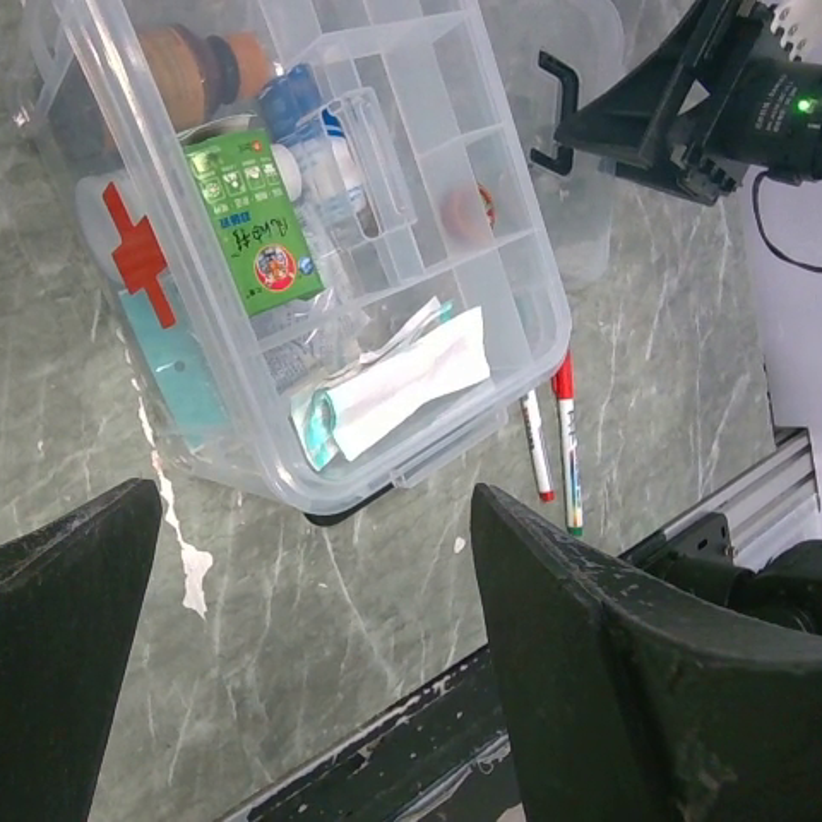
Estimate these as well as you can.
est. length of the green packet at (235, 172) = 0.055 m
